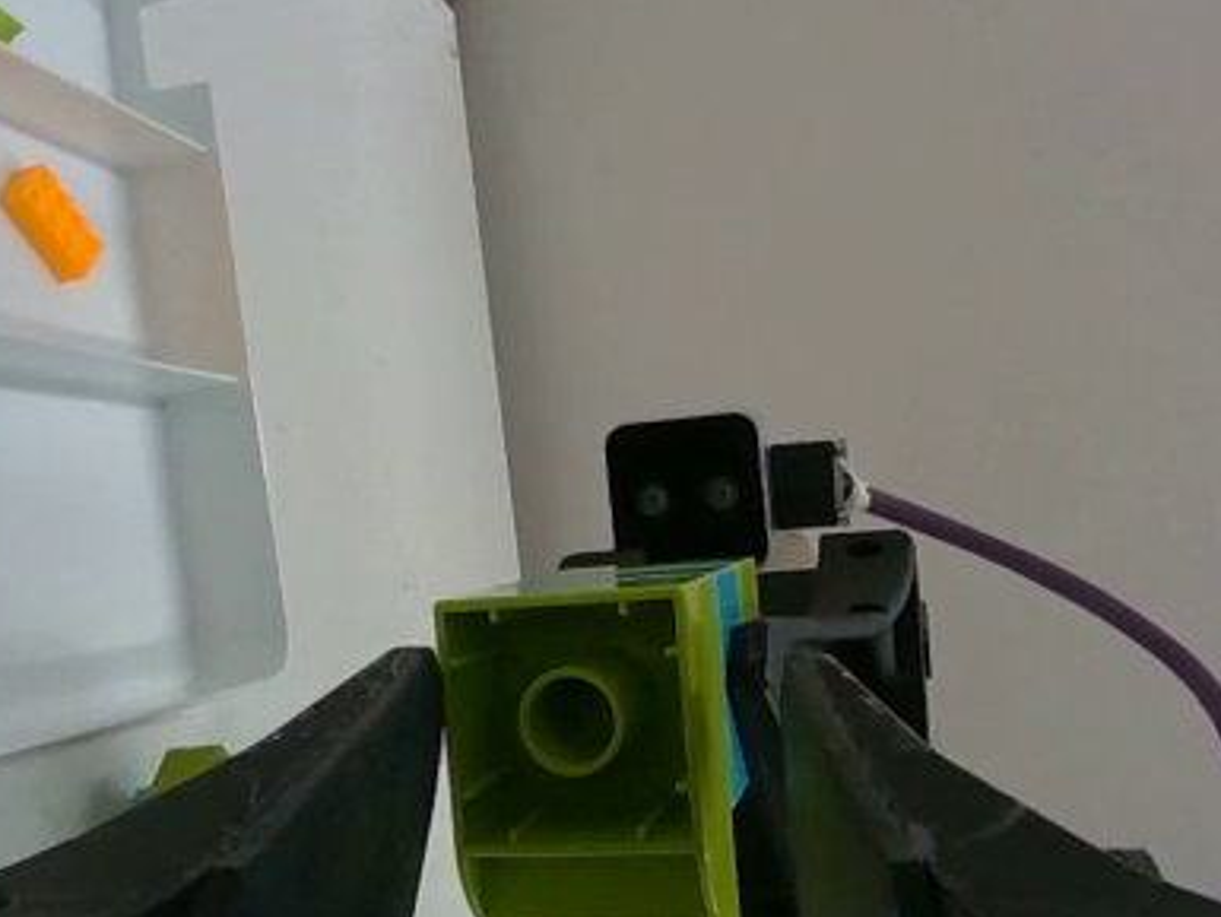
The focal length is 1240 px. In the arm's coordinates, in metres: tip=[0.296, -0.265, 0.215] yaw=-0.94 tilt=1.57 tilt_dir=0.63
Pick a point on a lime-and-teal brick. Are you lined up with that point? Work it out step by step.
Lime-and-teal brick: pixel (594, 744)
Spot straight below the gripper: (615, 678)
Error right in the image ≈ 0.010 m
Error up in the image ≈ -0.003 m
Image right, in the arm's axes = (cos(yaw), sin(yaw)) = (cos(-0.94), sin(-0.94)) = (0.590, -0.808)
Image up, in the arm's axes = (-sin(yaw), cos(yaw)) = (0.808, 0.590)
Move = error right × image right + error up × image up = 0.010 × (0.590, -0.808) + (-0.003) × (0.808, 0.590) = (0.003, -0.010) m
New position = tip + move = (0.296, -0.265) + (0.003, -0.010) = (0.299, -0.275) m
Length of the move = √(0.003² + (-0.010)²) = 0.010 m
Lined up (within 0.02 m)? 0.010 < 0.02, so yes
